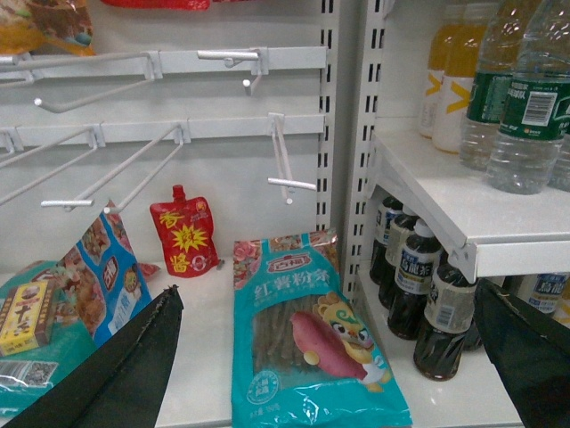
[INFO] the spot at (374, 323) farther than the spot at (502, 109) by: 23.7 centimetres
[INFO] farther from camera (the spot at (498, 92) vs the spot at (72, 75)): the spot at (72, 75)
[INFO] the spot at (95, 291) distance from lens: 36.6 centimetres
[INFO] the spot at (295, 80) depth estimate: 56.7 centimetres
[INFO] the spot at (367, 384) camera range: 42.6 centimetres
[INFO] the spot at (367, 384) / the spot at (72, 75) distance: 57.5 centimetres
[INFO] estimated 3D distance, the spot at (498, 92) to the spot at (95, 291): 48.5 centimetres
